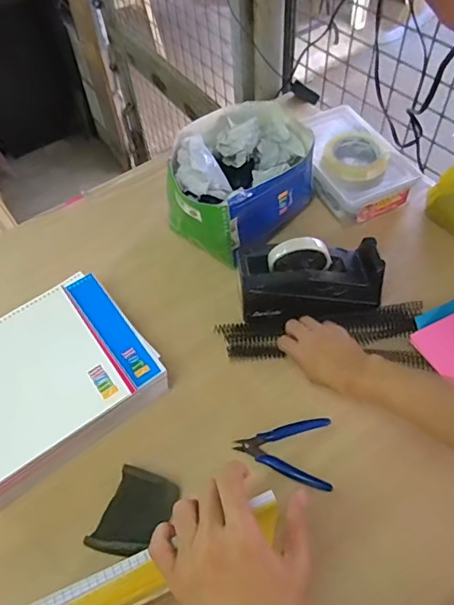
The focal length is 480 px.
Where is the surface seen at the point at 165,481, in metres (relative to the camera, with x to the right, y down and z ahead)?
(-0.074, 0.213, 0.589)

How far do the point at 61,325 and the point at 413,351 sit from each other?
486mm

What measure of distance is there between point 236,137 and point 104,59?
1.59 metres

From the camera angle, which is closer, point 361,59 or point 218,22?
point 361,59

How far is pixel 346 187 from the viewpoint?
844 millimetres

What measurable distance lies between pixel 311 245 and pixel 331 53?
0.53 meters

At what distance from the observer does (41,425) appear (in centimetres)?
57.1

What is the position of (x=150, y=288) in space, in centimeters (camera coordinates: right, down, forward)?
(-14.3, -2.7, 89.1)

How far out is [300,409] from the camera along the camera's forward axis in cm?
65.0

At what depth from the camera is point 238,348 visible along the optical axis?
69.4 cm

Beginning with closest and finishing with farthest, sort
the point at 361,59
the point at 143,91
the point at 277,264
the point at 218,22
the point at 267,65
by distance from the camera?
1. the point at 277,264
2. the point at 361,59
3. the point at 267,65
4. the point at 218,22
5. the point at 143,91

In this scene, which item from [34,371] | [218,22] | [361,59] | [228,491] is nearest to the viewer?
[228,491]

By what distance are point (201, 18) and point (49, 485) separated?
1.15m

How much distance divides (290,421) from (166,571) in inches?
12.70

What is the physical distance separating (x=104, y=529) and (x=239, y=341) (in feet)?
0.94

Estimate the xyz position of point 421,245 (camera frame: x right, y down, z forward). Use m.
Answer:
(0.332, -0.098, 0.826)

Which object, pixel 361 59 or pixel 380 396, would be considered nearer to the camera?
pixel 380 396

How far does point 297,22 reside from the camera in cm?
99.8

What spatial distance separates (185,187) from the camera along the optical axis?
0.78m

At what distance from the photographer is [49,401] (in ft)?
1.92

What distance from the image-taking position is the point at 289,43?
1044 millimetres

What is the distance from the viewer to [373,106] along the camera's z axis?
3.150 feet

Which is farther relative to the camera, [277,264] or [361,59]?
[361,59]
